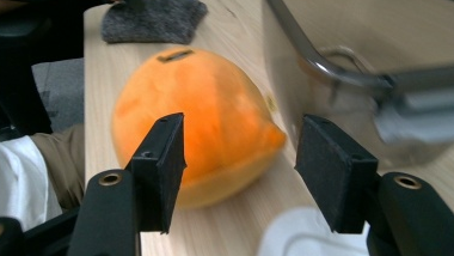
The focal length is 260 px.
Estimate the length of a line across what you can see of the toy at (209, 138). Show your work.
Actual size ≈ 12.9 cm
Opposite edges: (129, 80), (260, 174)
Size in pixels = √((260 - 129)² + (174 - 80)²) = 161 px
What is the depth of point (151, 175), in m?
0.07
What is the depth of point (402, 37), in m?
0.37
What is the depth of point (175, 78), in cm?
18.9
